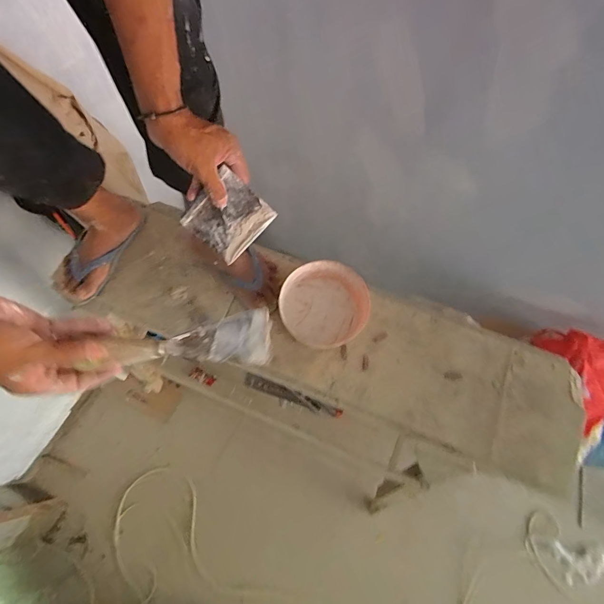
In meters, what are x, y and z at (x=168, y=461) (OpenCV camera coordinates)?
(-0.628, 0.749, 1.679)

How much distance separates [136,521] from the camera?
1.594 m

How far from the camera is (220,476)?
1734 mm

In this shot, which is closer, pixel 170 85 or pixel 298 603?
pixel 170 85

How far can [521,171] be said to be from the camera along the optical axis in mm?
814

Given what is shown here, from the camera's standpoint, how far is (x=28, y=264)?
1048mm

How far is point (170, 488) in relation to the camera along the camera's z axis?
1.636 metres

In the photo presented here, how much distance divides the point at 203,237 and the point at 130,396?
1.578 meters

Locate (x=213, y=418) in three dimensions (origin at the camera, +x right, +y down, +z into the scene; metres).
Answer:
(-0.463, 0.613, 1.879)

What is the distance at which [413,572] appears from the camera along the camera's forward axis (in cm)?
159.8

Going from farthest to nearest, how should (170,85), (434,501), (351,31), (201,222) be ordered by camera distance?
1. (434,501)
2. (351,31)
3. (201,222)
4. (170,85)

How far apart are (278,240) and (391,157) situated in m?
0.550

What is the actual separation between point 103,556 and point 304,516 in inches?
34.78

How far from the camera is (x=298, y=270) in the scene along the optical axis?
735 mm

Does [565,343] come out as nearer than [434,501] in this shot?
Yes

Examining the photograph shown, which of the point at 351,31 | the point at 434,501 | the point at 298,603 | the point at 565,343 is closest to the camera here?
the point at 351,31

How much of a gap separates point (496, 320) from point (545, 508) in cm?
98.2

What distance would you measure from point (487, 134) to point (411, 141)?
0.242 meters

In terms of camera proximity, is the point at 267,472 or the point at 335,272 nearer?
the point at 335,272

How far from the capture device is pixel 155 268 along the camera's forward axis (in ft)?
2.639

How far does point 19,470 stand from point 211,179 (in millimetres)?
1785

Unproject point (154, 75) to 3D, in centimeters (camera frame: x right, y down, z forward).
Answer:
(-14.6, -22.4, 35.4)

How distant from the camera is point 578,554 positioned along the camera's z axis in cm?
158.5
